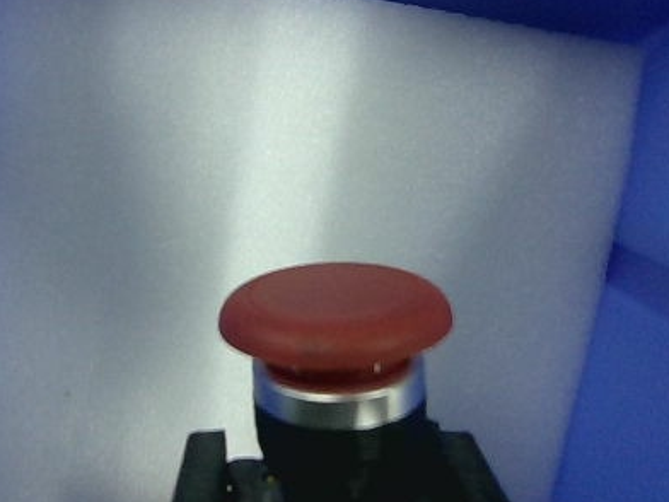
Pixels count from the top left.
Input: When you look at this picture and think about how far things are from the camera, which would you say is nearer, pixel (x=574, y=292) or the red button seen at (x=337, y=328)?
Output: red button seen at (x=337, y=328)
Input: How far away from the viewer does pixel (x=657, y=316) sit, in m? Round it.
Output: 0.20
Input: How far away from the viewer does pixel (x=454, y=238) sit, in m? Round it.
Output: 0.22
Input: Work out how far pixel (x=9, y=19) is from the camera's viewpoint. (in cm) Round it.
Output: 20
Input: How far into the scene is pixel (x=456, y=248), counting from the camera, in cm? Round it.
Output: 22
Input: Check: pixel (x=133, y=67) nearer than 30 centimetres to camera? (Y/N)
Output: Y
